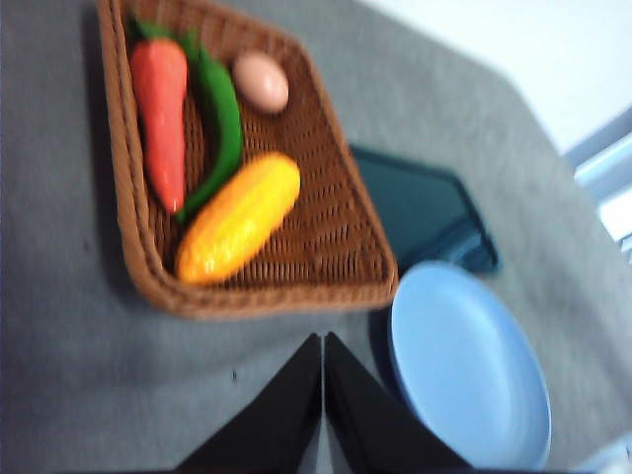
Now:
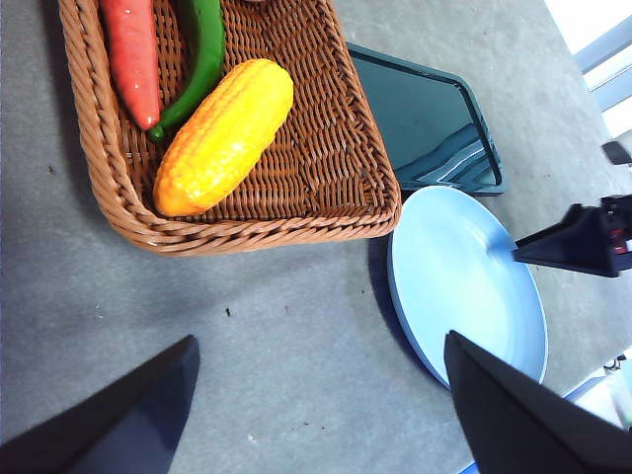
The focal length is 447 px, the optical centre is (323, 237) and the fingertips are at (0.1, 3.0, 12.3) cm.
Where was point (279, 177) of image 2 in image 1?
[286, 252]
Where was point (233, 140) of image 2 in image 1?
[245, 222]
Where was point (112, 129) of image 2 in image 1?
[144, 210]
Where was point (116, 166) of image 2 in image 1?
[145, 239]
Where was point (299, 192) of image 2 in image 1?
[304, 265]
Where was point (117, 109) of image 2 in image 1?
[147, 196]
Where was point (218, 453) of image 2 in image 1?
out of view
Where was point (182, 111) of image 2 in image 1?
[203, 198]
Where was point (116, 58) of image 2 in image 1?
[149, 156]
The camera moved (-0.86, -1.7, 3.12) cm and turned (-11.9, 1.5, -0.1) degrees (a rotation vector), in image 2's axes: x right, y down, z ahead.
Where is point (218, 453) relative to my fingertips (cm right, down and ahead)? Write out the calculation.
Match in image 1: out of view, so can't triangulate
Depth ≈ 24.2 cm
Right of the camera = (x - centre x) · depth / focal length = (218 - 323) · 24.2 / 447 = -5.7 cm
Down from the camera = (y - centre y) · depth / focal length = (453 - 237) · 24.2 / 447 = 11.7 cm
Offset = (right, down, depth) - fingertips = (-5.7, 11.7, 24.2) - (0.1, 3.0, 12.3) = (-5.8, 8.7, 11.9) cm
Between the fingers? no
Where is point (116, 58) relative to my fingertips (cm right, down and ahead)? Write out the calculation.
Match in image 1: (149, 156)
Lens distortion: small
With the camera's turn undone = (149, 156) rotated by (11.9, -1.5, 0.1) degrees = (124, 53)
Shift in x = 124 - 116 = 8 px, too small to triangulate
Depth ≈ 25.6 cm
Right of the camera = (x - centre x) · depth / focal length = (116 - 323) · 25.6 / 447 = -11.9 cm
Down from the camera = (y - centre y) · depth / focal length = (58 - 237) · 25.6 / 447 = -10.3 cm
Offset = (right, down, depth) - fingertips = (-11.9, -10.3, 25.6) - (0.1, 3.0, 12.3) = (-12.0, -13.3, 13.3) cm
Between the fingers? no
